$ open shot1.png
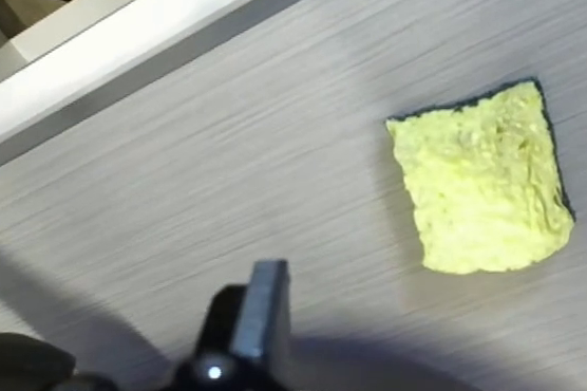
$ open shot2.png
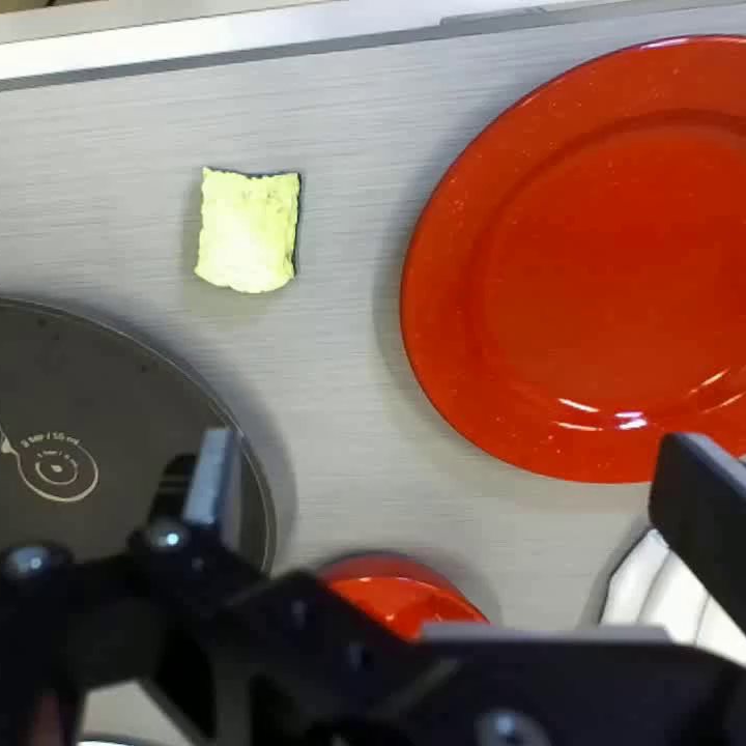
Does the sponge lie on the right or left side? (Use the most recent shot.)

left

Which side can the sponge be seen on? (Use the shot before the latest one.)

right

